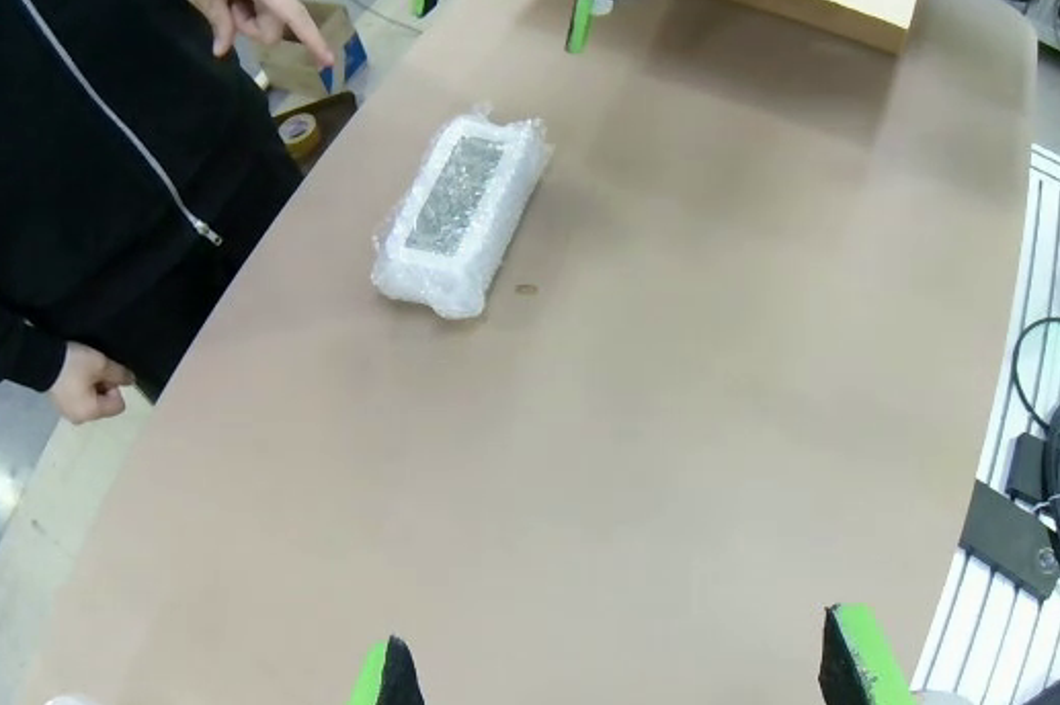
the wrapped clock - width (cm):
8.7
camera range to the wrapped clock (cm):
51.7
